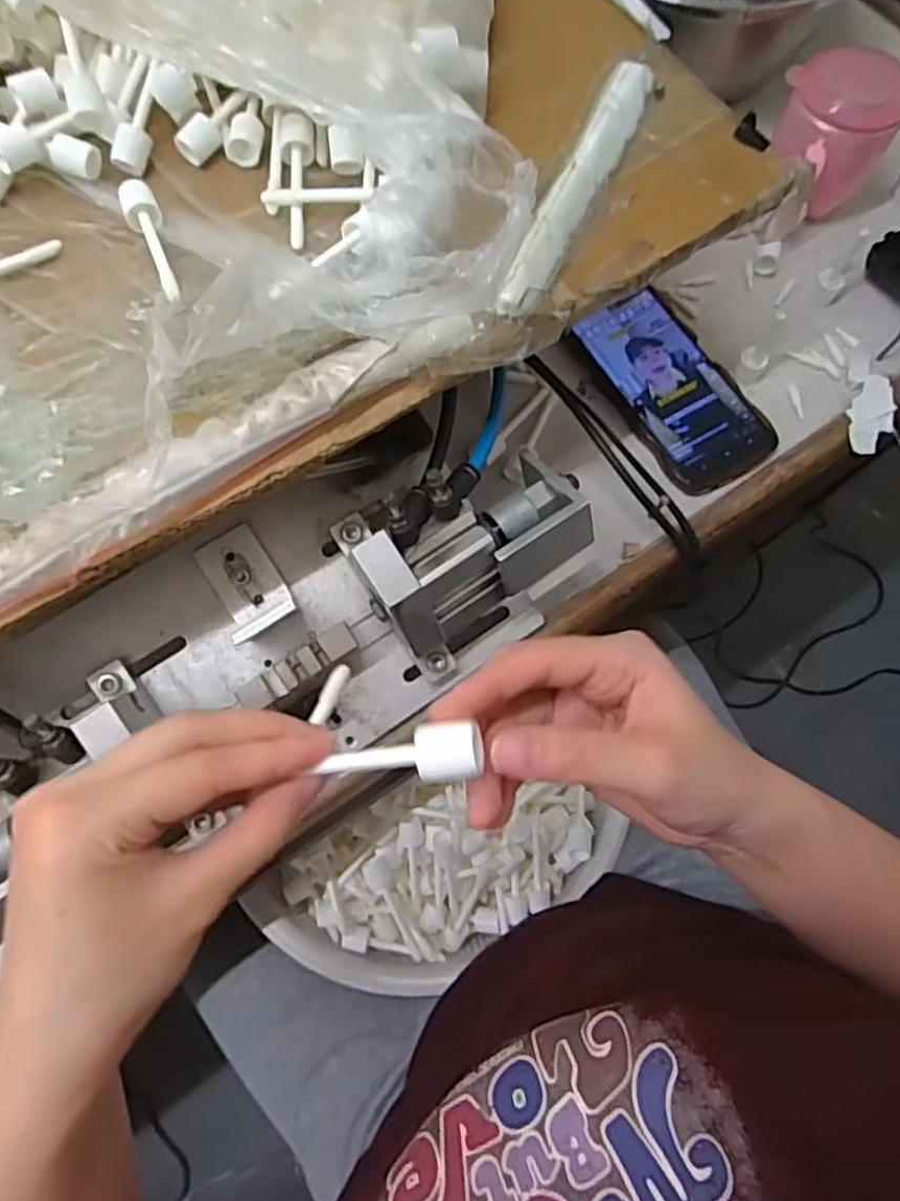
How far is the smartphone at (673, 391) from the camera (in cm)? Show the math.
Edges: (609, 305), (742, 477)
Physical size across the line of sight: about 15.6 cm
Size in pixels = sqrt((742 - 609)^2 + (477 - 305)^2) = 217 px
Focal length: about 700 px
Depth = focal length * physical size / size in pixels = 700 * 15.6 / 217 = 50.3 cm
